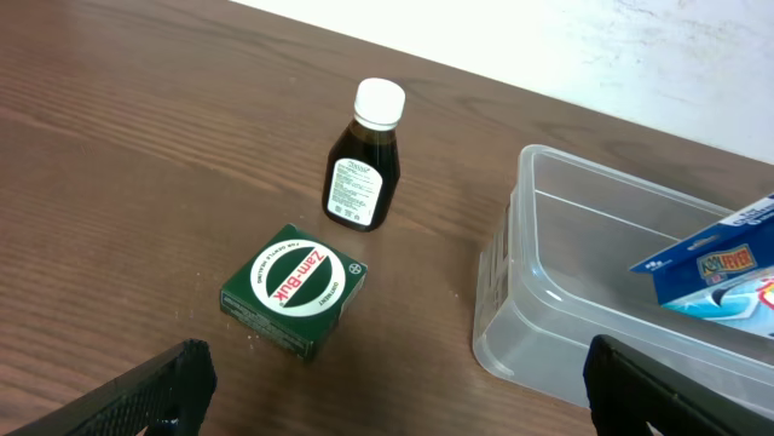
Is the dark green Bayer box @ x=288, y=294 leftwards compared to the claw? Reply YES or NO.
YES.
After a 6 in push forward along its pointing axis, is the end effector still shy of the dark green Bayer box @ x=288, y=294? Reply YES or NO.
NO.
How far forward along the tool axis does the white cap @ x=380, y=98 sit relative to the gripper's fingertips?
0.179 m.
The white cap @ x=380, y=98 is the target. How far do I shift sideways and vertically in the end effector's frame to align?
0.006 m left and 0.032 m up.
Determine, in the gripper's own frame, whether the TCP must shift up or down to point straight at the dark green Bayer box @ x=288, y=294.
Down.
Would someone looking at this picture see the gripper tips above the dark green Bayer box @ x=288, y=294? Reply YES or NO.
NO.
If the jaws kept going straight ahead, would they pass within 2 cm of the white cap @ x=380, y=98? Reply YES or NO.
NO.
